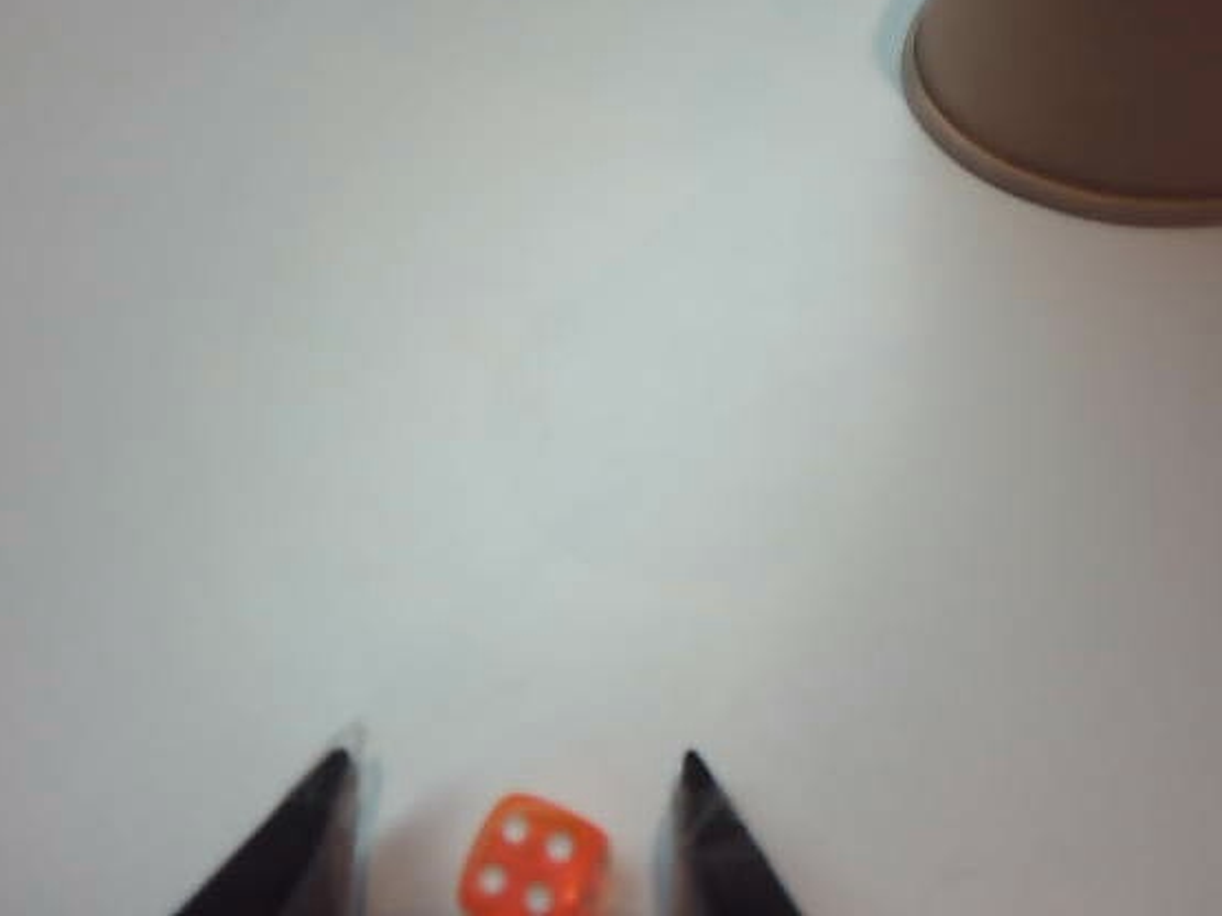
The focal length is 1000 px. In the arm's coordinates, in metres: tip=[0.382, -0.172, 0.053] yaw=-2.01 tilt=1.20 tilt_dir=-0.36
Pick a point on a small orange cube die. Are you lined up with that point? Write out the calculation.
Small orange cube die: pixel (538, 859)
Spot straight below the gripper: (519, 802)
Offset right in the picture ≈ 0.002 m
Offset up in the picture ≈ -0.006 m
Picture right, in the arm's axes = (cos(yaw), sin(yaw)) = (cos(-2.01), sin(-2.01)) = (-0.425, -0.905)
Picture up, in the arm's axes = (-sin(yaw), cos(yaw)) = (0.905, -0.425)
Move = offset right × picture right + offset up × picture up = 0.002 × (-0.425, -0.905) + (-0.006) × (0.905, -0.425) = (-0.006, 0.001) m
Target = tip + move = (0.382, -0.172) + (-0.006, 0.001) = (0.376, -0.171) m
Distance to move = √((-0.006)² + 0.001²) = 0.006 m
Lined up (within 0.02 m)? 0.006 < 0.02, so yes
